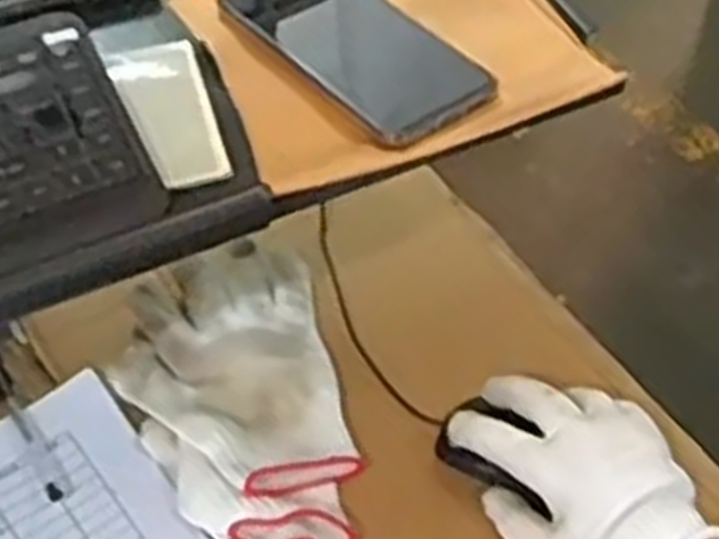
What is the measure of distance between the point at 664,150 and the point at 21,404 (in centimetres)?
115.1

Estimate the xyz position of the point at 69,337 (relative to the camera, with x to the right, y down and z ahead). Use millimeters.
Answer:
(-183, 44, 796)

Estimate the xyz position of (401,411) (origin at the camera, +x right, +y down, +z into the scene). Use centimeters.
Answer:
(2.6, 8.6, 75.0)

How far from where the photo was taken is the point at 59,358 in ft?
2.60

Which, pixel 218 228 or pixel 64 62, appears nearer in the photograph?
pixel 218 228

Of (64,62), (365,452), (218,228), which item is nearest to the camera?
(218,228)

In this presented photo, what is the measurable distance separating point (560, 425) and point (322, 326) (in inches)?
7.22

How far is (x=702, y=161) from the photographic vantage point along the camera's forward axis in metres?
1.69

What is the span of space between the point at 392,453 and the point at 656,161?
1.08 meters

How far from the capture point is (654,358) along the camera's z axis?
5.015 ft

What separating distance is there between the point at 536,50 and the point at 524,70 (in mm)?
23

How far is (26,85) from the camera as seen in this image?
0.65 metres

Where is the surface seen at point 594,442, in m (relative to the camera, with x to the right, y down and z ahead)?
(0.128, 0.095, 0.665)

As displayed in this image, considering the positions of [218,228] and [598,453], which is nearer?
[218,228]

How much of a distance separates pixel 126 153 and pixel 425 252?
268mm

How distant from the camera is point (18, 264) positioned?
0.58 meters

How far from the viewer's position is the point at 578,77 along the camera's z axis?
0.68 metres

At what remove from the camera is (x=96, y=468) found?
0.73 meters

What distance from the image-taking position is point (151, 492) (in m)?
0.72

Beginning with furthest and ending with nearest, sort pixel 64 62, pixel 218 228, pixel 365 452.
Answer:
pixel 365 452 → pixel 64 62 → pixel 218 228

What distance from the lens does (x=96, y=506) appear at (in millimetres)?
721

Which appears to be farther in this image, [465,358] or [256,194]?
[465,358]

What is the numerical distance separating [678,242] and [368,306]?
93.0cm
